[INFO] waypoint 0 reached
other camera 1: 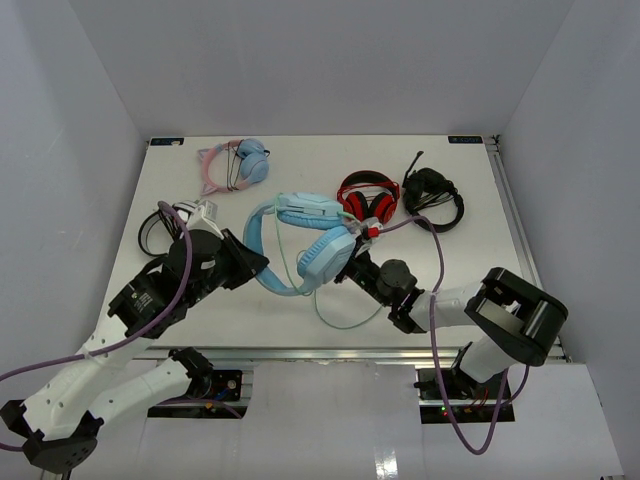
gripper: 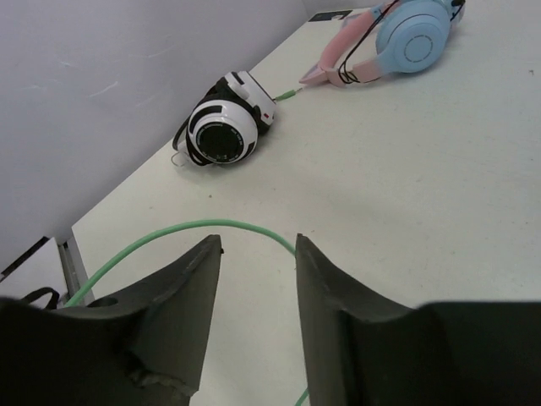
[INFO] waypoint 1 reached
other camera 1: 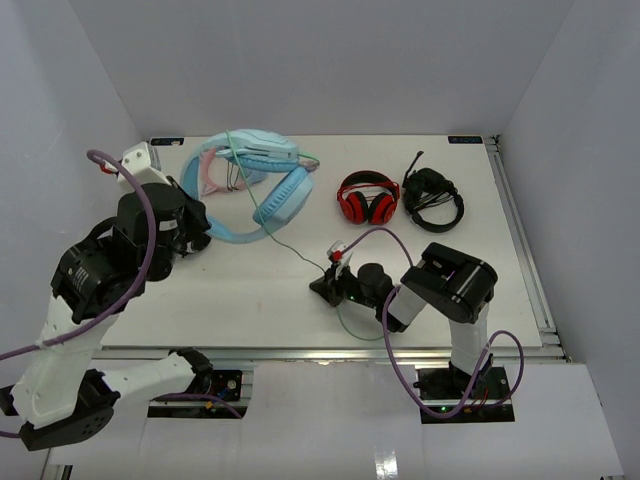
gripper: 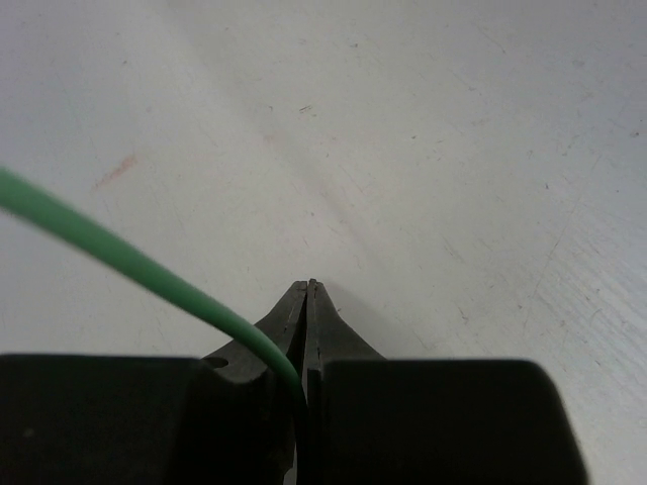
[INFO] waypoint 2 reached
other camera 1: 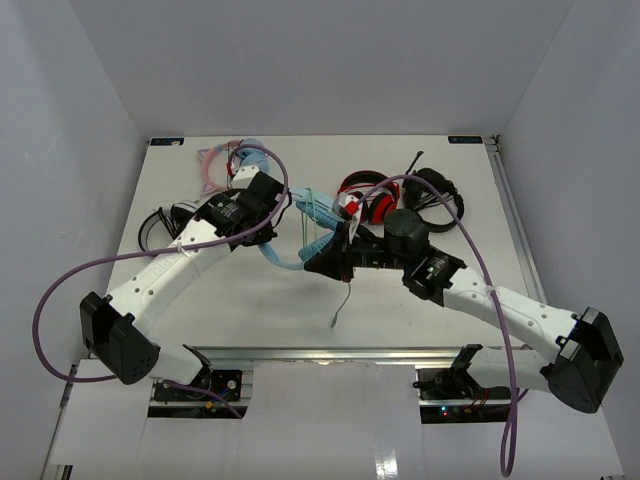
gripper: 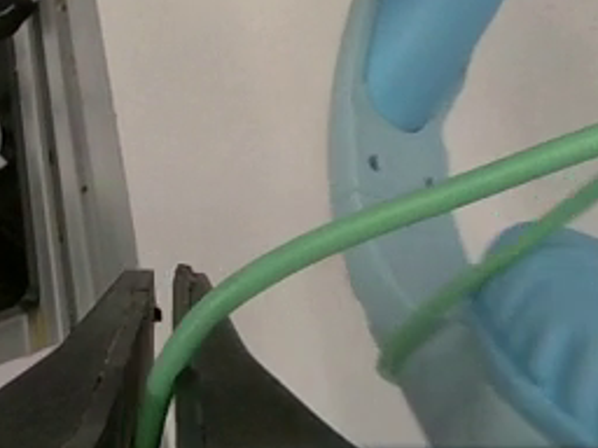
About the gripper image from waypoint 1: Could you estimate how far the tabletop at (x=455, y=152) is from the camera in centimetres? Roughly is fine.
17 cm
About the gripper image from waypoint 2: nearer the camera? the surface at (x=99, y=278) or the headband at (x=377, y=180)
the headband at (x=377, y=180)
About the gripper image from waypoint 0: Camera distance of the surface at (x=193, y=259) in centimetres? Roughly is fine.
11 cm
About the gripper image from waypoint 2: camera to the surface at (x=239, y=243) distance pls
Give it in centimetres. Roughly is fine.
44 cm
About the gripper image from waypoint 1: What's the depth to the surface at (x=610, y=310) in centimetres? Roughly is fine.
13 cm
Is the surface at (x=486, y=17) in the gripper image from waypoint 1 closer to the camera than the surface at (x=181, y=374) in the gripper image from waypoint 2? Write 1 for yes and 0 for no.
0
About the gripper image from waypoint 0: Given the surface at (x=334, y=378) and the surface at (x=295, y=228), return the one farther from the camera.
the surface at (x=295, y=228)
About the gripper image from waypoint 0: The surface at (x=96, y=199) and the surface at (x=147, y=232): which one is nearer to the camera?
the surface at (x=147, y=232)
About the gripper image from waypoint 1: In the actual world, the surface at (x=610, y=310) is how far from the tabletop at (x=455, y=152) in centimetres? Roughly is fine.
8 cm
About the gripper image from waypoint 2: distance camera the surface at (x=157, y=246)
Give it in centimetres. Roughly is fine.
45 cm
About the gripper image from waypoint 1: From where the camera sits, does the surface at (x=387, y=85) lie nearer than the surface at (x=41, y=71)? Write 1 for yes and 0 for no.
1
